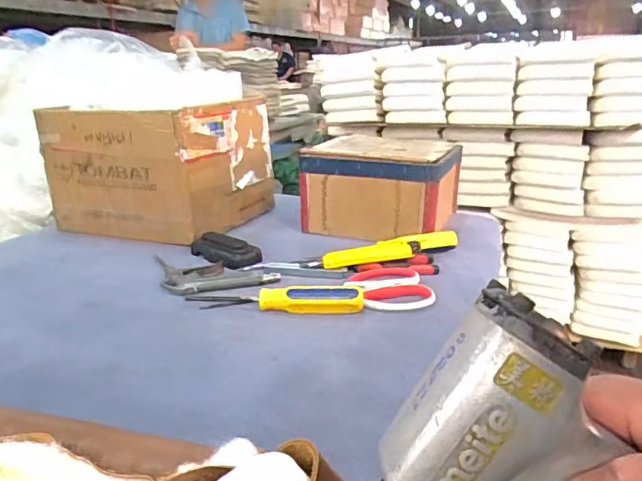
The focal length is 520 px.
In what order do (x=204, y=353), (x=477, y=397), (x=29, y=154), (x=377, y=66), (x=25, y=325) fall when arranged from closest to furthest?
(x=477, y=397), (x=204, y=353), (x=25, y=325), (x=29, y=154), (x=377, y=66)

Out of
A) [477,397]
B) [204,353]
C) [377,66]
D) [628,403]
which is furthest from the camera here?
[377,66]

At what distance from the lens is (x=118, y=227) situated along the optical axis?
82.3cm

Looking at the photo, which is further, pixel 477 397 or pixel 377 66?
pixel 377 66

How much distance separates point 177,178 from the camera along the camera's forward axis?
0.730m

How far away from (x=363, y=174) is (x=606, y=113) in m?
1.100

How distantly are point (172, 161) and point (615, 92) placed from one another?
52.26 inches

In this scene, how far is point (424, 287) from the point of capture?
0.615 m

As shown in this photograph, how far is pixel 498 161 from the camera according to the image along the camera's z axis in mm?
1716

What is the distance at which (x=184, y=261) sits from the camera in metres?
0.725

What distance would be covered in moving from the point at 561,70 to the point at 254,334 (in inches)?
55.33

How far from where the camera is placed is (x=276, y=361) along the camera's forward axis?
1.584ft

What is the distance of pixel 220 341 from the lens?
516mm

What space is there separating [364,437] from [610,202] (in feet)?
5.015

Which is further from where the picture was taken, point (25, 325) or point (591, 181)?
point (591, 181)

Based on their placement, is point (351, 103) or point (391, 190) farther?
point (351, 103)

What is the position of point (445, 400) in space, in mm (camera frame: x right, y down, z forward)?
(48, 62, 200)

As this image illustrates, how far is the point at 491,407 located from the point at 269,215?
2.416 feet

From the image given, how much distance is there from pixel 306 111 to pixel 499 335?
9.129 ft

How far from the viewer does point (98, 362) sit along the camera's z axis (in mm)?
466

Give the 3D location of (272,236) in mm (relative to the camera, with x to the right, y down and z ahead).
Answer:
(-76, -7, 820)

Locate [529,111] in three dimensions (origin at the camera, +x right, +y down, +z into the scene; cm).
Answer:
(64.7, -40.2, 161.7)

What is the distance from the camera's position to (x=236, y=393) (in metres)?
0.435
